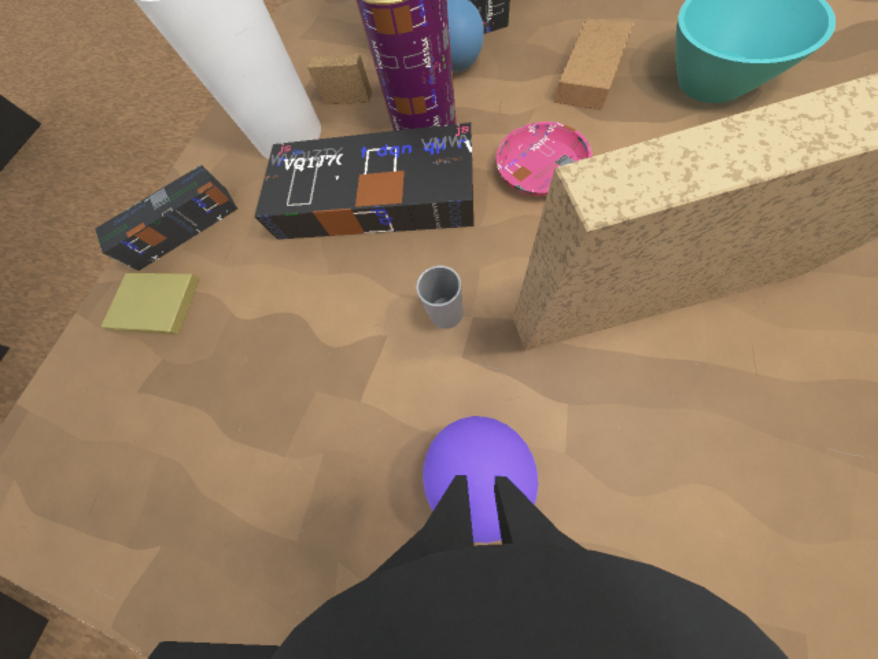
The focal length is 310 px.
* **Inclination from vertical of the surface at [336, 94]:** 0 deg
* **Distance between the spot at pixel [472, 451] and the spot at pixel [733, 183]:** 14.6 cm
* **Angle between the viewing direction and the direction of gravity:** 20 deg
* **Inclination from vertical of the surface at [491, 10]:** 0 deg
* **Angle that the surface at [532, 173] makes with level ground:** 0 deg
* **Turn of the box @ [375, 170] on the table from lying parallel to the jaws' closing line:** 0 deg
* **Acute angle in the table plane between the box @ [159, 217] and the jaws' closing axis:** 36 deg
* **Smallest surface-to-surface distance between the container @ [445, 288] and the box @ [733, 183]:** 3.9 cm
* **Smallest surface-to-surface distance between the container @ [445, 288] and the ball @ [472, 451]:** 7.2 cm
